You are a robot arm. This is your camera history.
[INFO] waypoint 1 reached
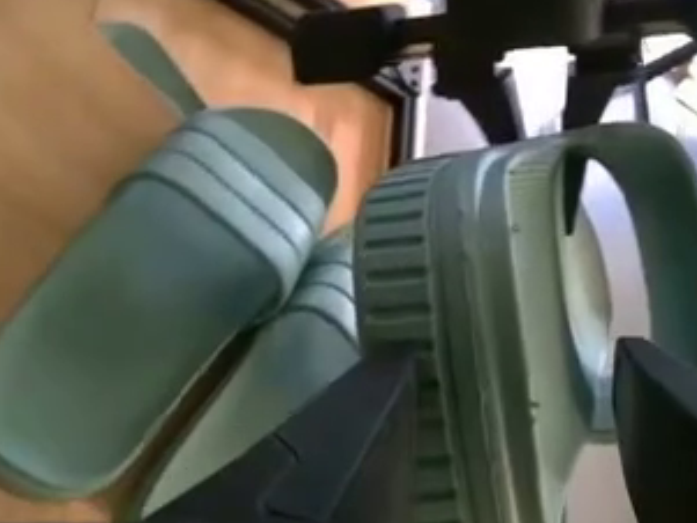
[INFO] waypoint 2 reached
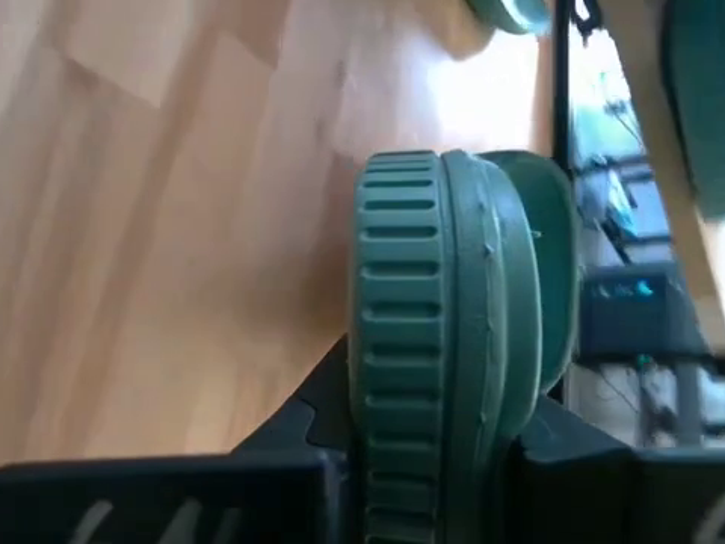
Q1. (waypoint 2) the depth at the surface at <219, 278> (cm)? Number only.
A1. 20.2

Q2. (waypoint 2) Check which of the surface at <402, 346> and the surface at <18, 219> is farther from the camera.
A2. surface at <18, 219>

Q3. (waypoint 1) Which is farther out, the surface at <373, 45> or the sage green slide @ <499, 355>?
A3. surface at <373, 45>

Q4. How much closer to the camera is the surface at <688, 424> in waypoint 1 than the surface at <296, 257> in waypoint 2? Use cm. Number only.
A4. 15.8

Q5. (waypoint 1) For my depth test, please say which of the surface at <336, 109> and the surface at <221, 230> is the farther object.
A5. surface at <336, 109>

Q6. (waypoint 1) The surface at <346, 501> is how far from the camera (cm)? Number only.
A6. 6.4

